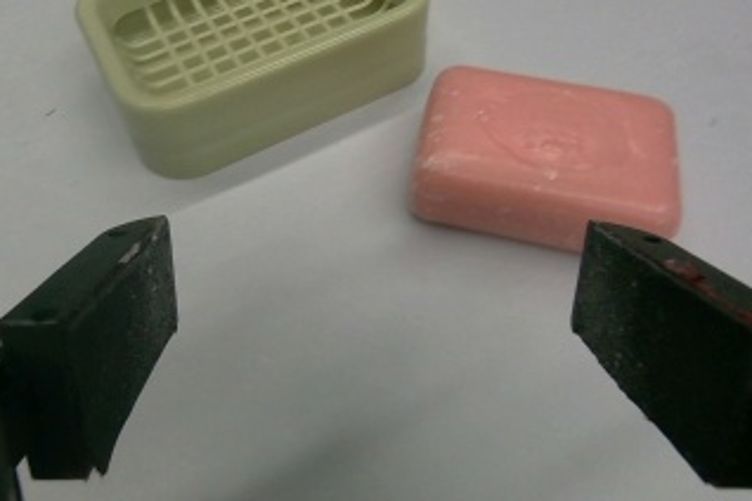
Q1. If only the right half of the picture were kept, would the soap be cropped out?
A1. no

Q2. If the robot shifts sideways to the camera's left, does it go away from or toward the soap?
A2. away from

